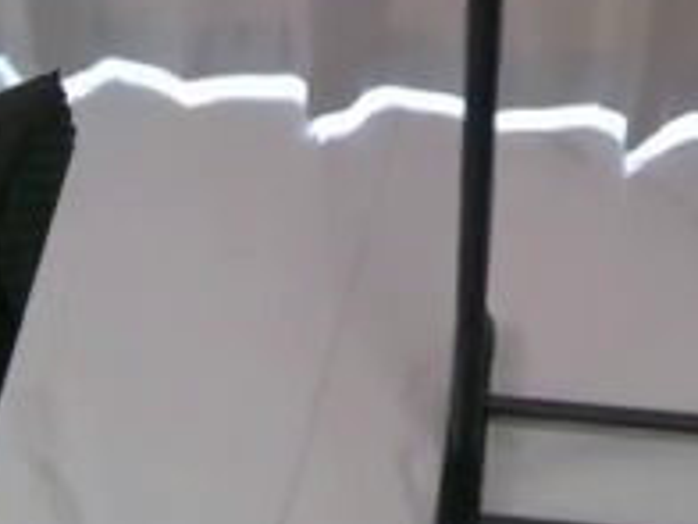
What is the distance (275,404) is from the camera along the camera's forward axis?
1.123 metres

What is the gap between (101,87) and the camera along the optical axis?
61.39 inches

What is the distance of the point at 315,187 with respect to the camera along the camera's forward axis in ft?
4.586

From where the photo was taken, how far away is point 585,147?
146.5 cm

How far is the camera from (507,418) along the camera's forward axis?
110.6 cm

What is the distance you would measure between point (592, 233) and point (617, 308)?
129 millimetres

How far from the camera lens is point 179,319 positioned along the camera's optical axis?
3.997ft

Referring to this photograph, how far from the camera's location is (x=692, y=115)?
58.02 inches

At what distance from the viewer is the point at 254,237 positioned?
1.323m

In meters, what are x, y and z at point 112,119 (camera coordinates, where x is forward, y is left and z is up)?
(1.494, 0.299, 0.186)

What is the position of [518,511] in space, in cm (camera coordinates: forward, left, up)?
(102.0, -15.1, -21.5)

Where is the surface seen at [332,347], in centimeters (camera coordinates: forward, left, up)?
(118.5, 1.1, -8.4)

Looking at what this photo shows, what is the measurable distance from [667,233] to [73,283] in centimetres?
67.1

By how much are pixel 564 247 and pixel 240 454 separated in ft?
1.491

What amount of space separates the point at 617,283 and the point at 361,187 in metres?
0.333

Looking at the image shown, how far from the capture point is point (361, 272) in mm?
1275
